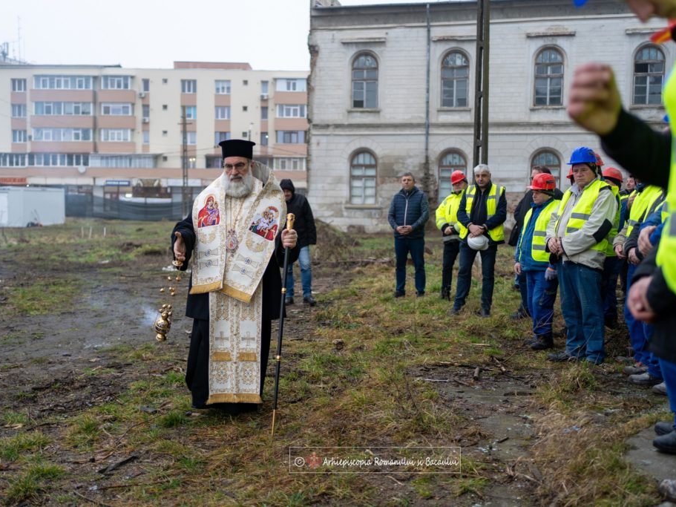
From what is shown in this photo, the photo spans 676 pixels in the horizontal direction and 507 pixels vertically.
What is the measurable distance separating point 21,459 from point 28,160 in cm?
6763

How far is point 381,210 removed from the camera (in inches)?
1195

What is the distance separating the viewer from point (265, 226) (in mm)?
5796

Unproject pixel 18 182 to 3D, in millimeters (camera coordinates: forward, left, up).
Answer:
(64966, 31578, 6959)

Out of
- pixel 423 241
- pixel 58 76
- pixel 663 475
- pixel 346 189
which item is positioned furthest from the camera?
pixel 58 76

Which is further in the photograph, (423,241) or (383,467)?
(423,241)

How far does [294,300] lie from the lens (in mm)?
11818

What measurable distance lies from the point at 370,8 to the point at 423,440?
28050 mm

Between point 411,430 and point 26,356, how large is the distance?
5.24 metres

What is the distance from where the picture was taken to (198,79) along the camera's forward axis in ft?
216

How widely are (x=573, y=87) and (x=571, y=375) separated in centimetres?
431

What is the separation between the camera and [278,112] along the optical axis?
66.7m

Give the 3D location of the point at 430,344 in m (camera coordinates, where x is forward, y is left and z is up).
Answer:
(7.82, -1.09, -1.07)

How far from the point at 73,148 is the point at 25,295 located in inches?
2233

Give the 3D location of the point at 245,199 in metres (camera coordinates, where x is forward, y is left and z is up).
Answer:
(5.78, 0.81, 0.47)

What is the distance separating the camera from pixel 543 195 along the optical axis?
308 inches

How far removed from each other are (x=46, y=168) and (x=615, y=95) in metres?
70.1

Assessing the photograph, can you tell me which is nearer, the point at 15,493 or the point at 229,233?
the point at 15,493

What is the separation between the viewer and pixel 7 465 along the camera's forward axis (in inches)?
179

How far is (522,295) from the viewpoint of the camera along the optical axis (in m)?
9.12

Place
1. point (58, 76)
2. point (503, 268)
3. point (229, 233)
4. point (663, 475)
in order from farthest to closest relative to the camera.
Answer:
point (58, 76) → point (503, 268) → point (229, 233) → point (663, 475)

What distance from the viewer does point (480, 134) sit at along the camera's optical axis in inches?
555

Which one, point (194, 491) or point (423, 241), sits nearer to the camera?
point (194, 491)
